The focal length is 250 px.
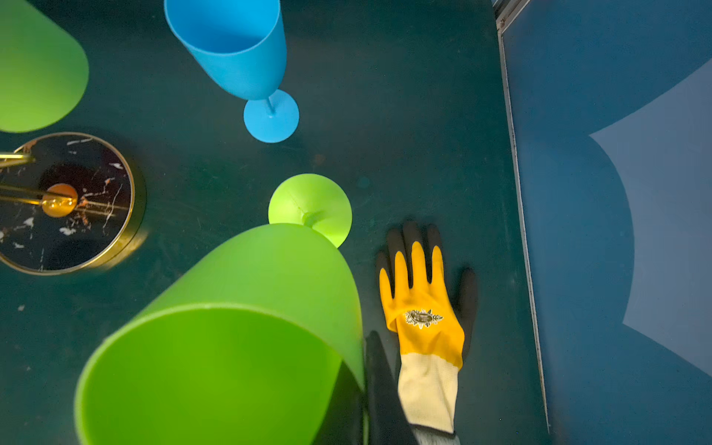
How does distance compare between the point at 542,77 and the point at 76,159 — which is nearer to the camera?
the point at 76,159

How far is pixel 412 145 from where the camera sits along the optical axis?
1.211ft

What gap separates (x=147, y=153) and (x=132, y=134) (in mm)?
30

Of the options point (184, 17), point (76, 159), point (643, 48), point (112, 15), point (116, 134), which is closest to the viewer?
point (184, 17)

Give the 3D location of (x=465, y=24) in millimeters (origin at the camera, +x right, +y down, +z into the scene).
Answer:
(177, -276, 410)

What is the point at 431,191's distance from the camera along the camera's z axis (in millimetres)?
362

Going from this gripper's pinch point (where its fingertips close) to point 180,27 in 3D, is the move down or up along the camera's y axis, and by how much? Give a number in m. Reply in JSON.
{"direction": "up", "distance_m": 0.177}

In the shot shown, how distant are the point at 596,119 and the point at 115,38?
0.644m

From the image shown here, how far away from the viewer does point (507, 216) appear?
1.209 ft

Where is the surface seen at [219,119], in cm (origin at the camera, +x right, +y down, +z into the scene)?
(-19.0, -10.8, 34.2)

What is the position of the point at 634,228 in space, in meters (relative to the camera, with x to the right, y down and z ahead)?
(0.310, 0.026, 0.280)

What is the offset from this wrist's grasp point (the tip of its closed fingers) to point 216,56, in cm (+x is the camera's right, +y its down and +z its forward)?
(-10.5, -15.3, 9.2)

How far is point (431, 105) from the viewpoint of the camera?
38.2cm

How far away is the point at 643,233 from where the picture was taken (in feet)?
0.893

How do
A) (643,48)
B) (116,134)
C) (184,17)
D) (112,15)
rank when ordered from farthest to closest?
(112,15) → (116,134) → (643,48) → (184,17)

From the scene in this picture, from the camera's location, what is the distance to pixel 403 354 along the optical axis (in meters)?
0.303

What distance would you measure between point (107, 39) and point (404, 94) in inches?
16.41

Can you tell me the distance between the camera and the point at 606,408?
1.029 ft

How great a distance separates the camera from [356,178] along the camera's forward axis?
35.2 cm

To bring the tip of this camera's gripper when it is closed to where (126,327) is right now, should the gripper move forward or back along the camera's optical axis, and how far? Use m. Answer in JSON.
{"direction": "back", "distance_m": 0.029}

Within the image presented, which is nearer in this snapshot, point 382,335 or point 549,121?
point 382,335

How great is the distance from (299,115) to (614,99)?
0.393 meters

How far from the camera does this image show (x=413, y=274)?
312 millimetres

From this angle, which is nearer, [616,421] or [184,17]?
[184,17]

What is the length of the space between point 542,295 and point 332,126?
1.339ft

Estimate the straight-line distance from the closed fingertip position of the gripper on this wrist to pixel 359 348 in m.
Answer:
0.017

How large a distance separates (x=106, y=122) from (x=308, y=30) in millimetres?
296
